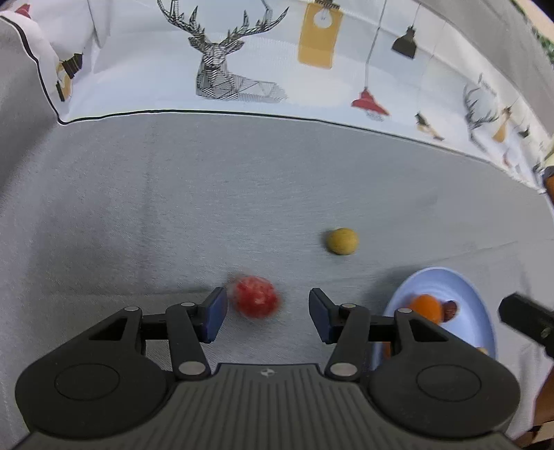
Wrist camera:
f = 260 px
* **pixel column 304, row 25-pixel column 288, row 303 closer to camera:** pixel column 288, row 303
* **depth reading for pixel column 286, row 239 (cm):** 22.7
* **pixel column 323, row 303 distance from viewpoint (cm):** 11.4
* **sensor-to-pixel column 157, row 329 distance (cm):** 8.9
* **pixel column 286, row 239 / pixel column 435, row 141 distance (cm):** 38.8
